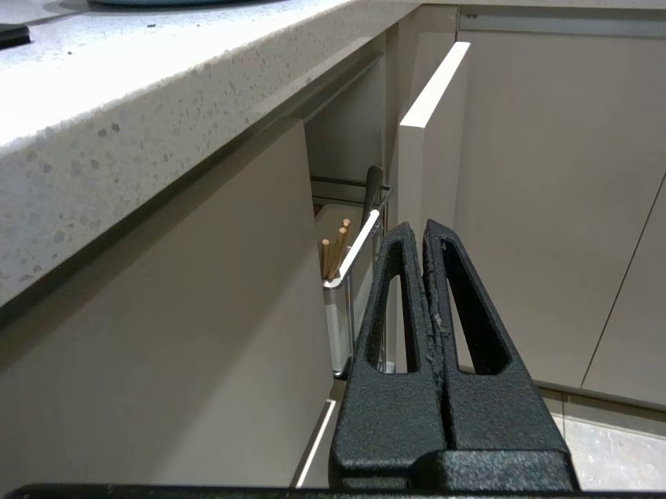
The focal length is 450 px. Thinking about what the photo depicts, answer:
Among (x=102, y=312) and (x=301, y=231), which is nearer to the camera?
(x=102, y=312)

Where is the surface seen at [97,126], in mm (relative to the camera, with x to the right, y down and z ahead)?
(-82, -43, 165)

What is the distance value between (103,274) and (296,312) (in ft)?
0.76

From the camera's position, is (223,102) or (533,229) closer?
(223,102)

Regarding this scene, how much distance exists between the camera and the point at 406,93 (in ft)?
2.22

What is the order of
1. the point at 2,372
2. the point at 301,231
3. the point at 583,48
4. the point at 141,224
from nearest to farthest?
the point at 2,372 → the point at 141,224 → the point at 301,231 → the point at 583,48

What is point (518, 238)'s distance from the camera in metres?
0.75

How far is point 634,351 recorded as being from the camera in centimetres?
81.4

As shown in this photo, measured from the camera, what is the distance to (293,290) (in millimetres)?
405

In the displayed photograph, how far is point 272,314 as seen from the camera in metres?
0.37

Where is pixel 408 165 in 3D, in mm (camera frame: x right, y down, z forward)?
(60, -66, 354)

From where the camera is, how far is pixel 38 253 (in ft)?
0.49

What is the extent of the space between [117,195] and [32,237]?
1.42 inches

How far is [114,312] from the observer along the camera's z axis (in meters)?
0.20

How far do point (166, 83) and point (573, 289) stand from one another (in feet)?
2.58

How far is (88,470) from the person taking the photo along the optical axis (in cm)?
20.3

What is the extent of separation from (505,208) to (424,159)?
1.402ft

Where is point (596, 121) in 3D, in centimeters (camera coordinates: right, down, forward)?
(37.2, -18.1, 60.0)

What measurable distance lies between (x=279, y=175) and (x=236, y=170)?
59 millimetres

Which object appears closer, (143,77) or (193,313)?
(143,77)

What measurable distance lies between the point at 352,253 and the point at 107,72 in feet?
1.16

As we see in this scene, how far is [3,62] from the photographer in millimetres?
214

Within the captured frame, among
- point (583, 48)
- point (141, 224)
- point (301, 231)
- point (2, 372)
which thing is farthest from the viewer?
point (583, 48)
